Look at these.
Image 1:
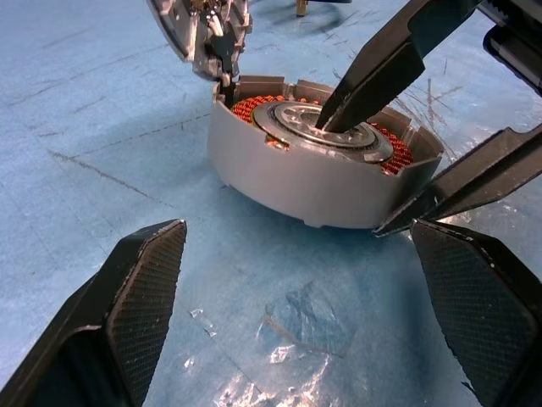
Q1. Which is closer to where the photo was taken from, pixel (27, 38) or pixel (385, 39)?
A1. Pixel (385, 39)

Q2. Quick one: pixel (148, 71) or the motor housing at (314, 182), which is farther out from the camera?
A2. Pixel (148, 71)

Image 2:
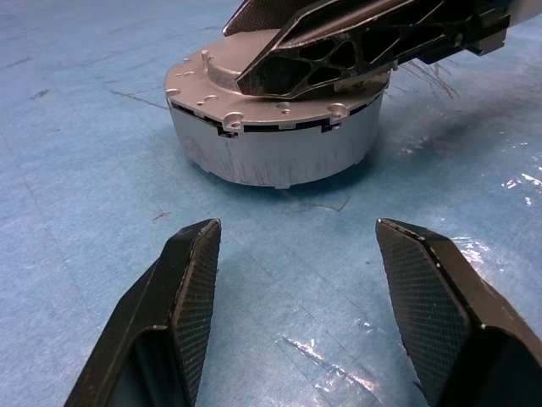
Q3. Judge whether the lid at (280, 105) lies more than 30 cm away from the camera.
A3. No

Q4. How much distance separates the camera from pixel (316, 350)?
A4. 9.6 cm

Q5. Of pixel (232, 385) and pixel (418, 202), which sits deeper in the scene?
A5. Pixel (418, 202)

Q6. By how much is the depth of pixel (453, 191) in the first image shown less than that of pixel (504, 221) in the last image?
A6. 2.3 cm

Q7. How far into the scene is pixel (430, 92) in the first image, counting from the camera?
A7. 22.2 cm

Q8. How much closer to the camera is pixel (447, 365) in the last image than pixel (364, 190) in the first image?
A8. 4.4 cm

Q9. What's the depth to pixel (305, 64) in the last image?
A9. 10.6 cm

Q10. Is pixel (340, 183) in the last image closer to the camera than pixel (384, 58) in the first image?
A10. No

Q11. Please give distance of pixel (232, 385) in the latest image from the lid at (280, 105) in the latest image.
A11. 8.8 cm

